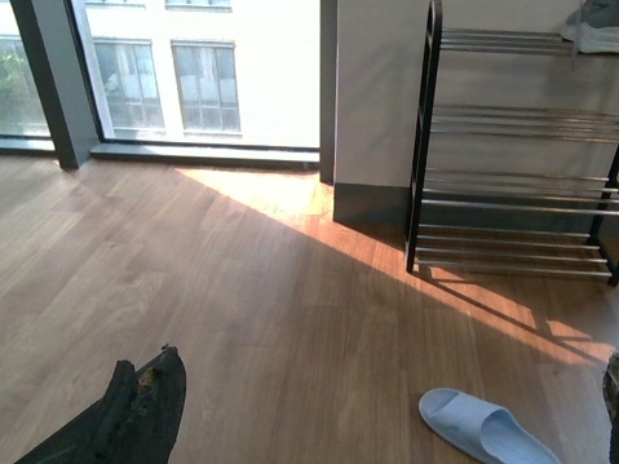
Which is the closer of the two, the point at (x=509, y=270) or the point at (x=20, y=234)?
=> point at (x=509, y=270)
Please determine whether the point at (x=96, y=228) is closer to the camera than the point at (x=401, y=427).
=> No
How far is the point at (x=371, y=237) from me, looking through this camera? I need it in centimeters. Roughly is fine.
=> 120
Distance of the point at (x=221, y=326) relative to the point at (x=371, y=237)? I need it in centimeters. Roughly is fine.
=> 43
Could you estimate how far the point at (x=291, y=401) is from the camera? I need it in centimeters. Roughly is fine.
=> 78
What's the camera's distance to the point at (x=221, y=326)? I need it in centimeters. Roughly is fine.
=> 94
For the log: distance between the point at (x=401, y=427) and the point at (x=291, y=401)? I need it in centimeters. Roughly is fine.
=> 17
